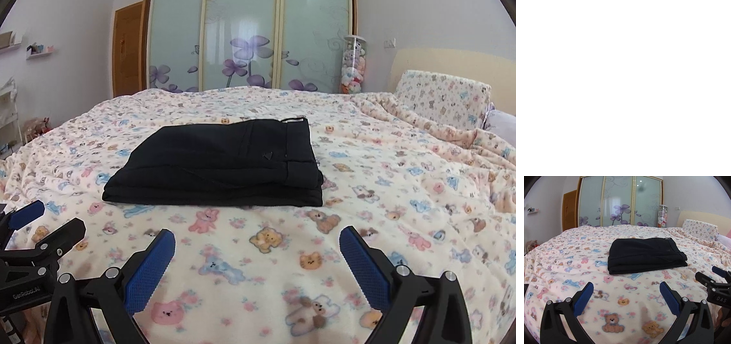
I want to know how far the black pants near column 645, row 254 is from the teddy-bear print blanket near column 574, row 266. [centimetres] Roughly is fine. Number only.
25
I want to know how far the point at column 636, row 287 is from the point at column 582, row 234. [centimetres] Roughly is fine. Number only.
74
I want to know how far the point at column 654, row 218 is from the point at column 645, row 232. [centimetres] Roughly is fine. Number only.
162
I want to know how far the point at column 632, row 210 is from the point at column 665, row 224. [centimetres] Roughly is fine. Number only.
102
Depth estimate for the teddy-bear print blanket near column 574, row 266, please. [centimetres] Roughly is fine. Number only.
24
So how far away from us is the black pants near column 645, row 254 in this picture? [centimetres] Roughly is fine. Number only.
25
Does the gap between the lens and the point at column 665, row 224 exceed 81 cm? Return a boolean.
true
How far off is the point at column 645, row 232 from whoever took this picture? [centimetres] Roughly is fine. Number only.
93
